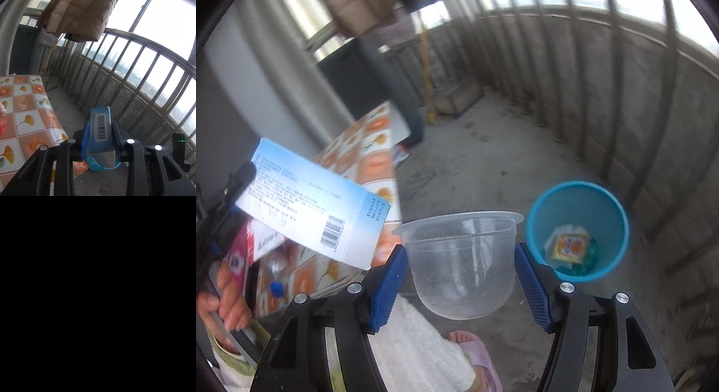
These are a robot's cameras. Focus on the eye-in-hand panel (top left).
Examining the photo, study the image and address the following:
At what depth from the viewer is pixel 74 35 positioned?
0.758 meters

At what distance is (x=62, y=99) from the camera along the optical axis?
116.2 centimetres

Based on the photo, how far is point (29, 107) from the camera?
272 millimetres

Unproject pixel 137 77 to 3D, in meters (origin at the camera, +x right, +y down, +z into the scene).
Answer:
(0.316, -0.162, 0.683)

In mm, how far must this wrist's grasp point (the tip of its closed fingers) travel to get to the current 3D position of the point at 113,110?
804

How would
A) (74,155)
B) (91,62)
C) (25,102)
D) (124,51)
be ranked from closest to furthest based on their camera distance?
(74,155) < (25,102) < (124,51) < (91,62)

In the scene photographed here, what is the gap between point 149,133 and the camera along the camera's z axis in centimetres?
61.2

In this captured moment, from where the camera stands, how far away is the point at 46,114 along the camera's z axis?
291 mm

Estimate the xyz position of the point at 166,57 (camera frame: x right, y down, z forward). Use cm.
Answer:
(49.4, -30.2, 48.8)

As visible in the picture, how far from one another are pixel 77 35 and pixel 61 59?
0.815 metres

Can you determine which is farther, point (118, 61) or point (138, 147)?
point (118, 61)

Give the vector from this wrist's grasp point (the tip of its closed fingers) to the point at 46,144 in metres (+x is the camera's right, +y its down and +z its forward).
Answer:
(-0.144, 0.084, 0.071)

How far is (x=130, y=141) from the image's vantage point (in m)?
0.074

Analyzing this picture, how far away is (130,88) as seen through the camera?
0.788m

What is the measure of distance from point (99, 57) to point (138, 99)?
1.910 feet

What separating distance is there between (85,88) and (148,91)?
710mm

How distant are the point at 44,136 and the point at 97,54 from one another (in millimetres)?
948

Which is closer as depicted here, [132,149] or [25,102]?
[132,149]

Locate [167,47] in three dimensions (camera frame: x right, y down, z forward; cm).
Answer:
(48.7, -36.6, 44.8)

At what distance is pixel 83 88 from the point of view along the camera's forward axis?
3.689 feet

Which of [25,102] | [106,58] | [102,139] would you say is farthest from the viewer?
[106,58]

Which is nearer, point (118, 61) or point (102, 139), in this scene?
point (102, 139)

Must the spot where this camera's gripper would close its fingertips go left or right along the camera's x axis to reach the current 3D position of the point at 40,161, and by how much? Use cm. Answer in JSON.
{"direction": "left", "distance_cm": 4.5}

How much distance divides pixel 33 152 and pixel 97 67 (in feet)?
3.063

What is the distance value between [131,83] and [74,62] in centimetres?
88.5

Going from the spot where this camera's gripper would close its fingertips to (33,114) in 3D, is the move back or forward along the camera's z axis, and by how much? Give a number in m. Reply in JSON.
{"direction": "forward", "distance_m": 0.128}

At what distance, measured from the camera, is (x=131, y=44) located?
2.234ft
